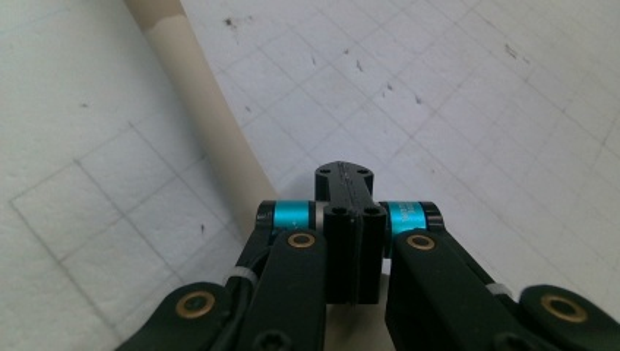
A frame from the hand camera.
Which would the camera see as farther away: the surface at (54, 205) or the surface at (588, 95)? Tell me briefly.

The surface at (588, 95) is the farther one.

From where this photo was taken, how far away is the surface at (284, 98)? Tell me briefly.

That's 12.5 centimeters.

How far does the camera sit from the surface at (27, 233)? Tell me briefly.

Maybe 8.9 centimeters.

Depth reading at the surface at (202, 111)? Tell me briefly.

11.4 centimeters or so.

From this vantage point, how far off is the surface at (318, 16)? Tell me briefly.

It's roughly 14.7 centimeters from the lens.

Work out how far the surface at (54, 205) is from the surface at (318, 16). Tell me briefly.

I get 12.7 centimeters.

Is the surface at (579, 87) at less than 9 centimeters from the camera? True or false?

false

